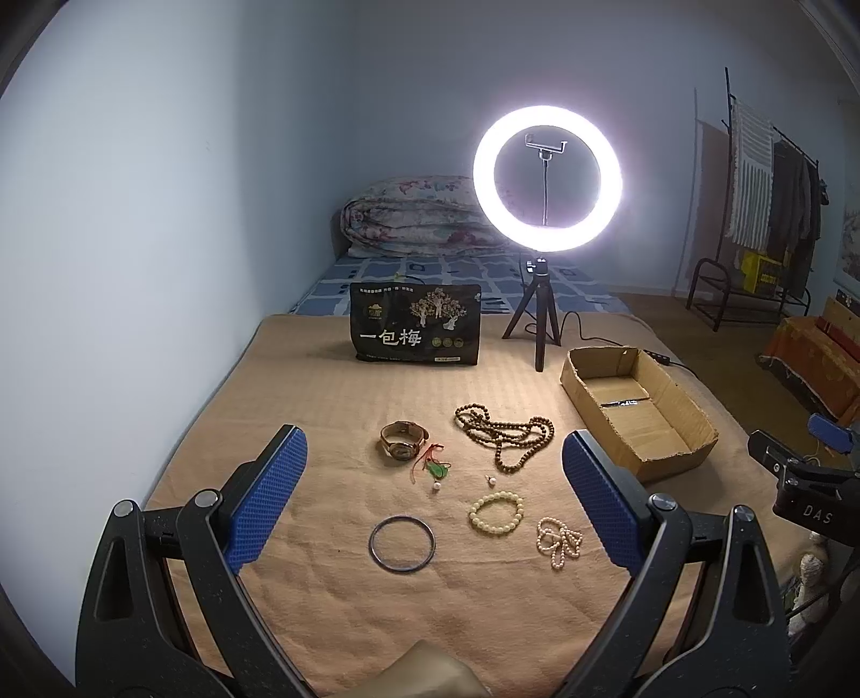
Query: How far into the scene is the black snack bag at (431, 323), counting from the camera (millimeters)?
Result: The depth is 594 mm.
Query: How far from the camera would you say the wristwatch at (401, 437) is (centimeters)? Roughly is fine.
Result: I'd say 45 cm.
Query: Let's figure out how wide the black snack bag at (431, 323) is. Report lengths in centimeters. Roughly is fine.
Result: I'd say 14 cm.
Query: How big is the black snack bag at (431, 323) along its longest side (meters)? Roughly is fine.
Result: I'd say 0.23 m.
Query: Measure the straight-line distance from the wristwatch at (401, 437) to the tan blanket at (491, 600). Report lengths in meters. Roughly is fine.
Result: Best guess: 0.25 m.
